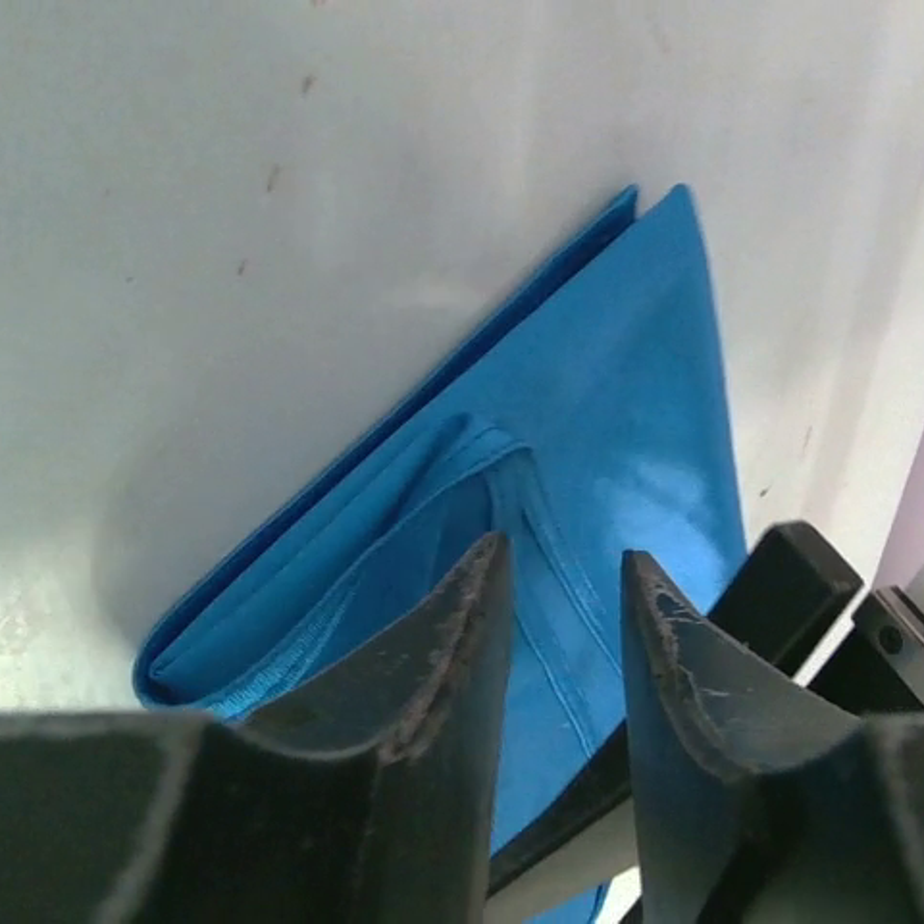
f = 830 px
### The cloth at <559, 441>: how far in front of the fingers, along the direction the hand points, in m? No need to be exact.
About 0.06 m along the axis.

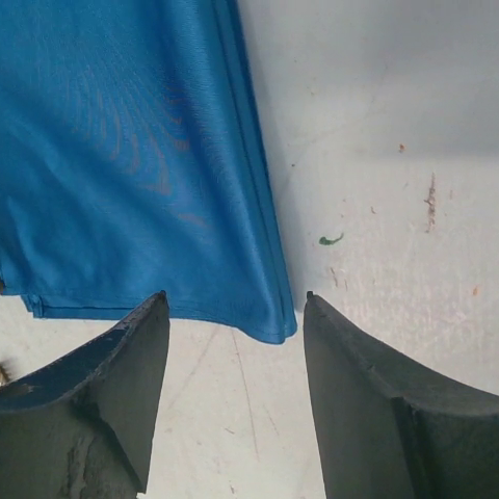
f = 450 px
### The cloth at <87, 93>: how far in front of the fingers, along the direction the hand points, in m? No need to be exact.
About 0.13 m along the axis.

